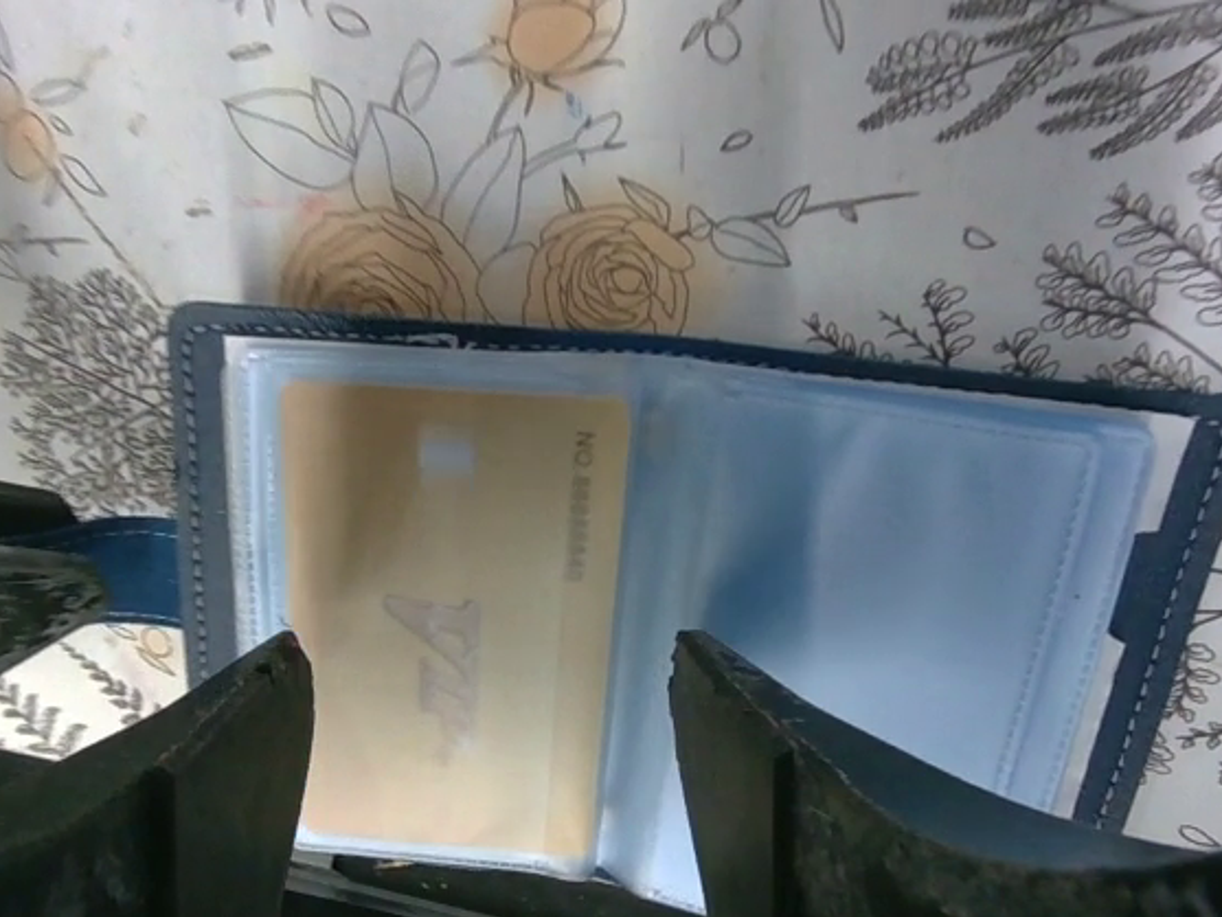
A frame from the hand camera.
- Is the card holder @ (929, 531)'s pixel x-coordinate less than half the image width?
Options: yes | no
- no
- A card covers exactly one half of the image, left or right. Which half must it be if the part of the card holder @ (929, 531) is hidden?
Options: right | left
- right
